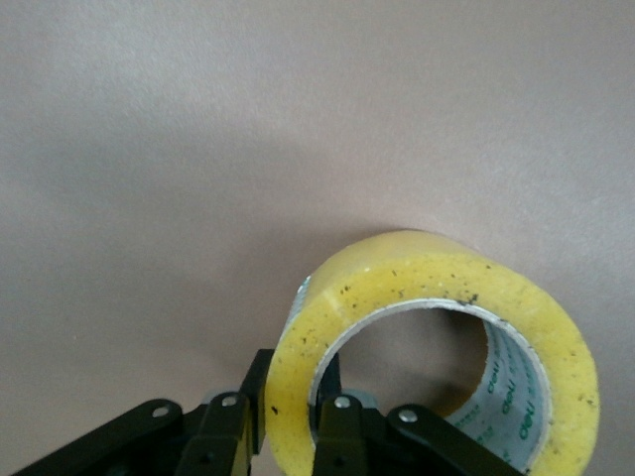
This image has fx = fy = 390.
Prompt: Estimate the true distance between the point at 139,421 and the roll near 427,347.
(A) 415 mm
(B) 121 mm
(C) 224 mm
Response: (B)

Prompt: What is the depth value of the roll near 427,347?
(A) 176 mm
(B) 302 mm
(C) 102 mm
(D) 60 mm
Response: (A)

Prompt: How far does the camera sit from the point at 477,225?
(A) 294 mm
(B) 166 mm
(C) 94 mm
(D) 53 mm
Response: (B)

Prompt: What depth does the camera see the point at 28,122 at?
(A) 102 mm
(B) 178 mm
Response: (B)

